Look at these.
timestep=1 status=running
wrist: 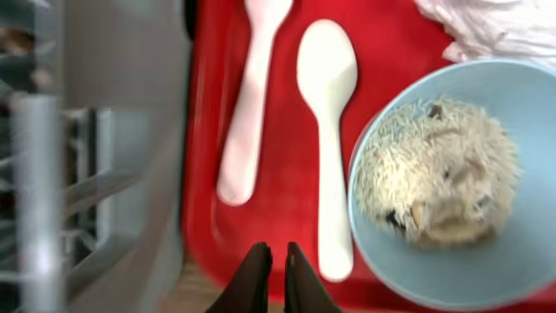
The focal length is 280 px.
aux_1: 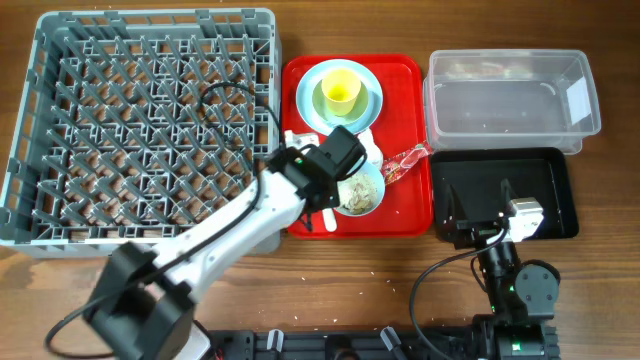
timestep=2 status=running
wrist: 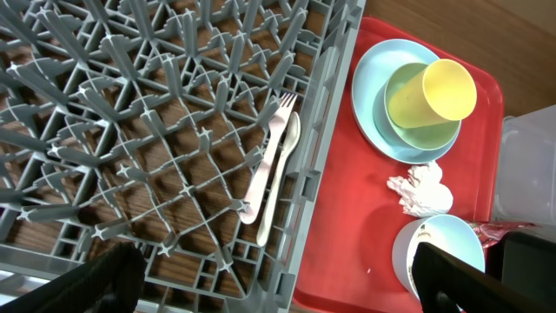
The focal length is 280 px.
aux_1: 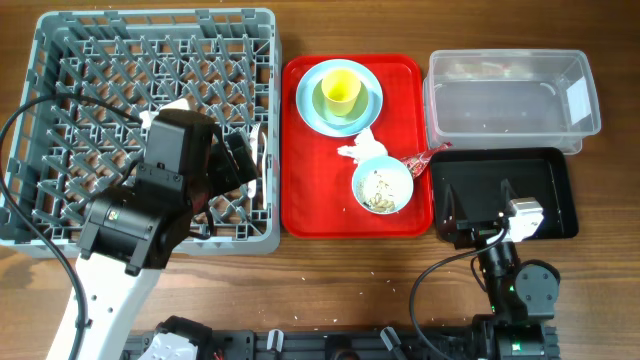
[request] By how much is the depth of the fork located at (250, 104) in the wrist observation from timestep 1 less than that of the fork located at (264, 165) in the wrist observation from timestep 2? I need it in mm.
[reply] 152 millimetres.
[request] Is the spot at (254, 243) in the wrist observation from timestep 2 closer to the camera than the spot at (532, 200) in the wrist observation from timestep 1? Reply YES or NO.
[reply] NO.
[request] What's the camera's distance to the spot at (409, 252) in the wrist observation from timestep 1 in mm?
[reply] 163 millimetres.
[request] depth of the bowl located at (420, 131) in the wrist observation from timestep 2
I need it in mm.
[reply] 389 millimetres.
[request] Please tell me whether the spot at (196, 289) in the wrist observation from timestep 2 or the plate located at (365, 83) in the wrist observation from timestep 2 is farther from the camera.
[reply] The plate located at (365, 83) in the wrist observation from timestep 2.
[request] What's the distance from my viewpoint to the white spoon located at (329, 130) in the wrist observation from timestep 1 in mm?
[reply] 168 millimetres.
